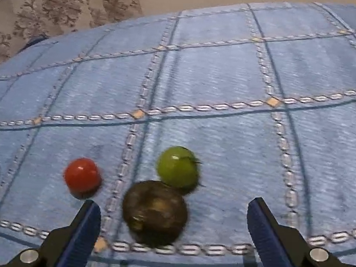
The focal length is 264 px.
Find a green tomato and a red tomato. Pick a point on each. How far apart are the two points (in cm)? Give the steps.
Green tomato: pixel (178, 166), depth ≈ 17.1 cm
Red tomato: pixel (80, 174), depth ≈ 18.6 cm
Gap in the image plane ≈ 7.3 cm
Depth gap = 18.6 - 17.1 = 1.5 cm
Straight-line distance = √(gap in the image plane² + depth gap²) = √(7.3² + 1.5²) = 7.5 cm
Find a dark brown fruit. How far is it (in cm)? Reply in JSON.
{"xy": [153, 211], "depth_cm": 15.1}
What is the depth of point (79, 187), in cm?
18.8
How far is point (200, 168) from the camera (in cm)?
19.3
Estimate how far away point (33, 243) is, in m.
0.169
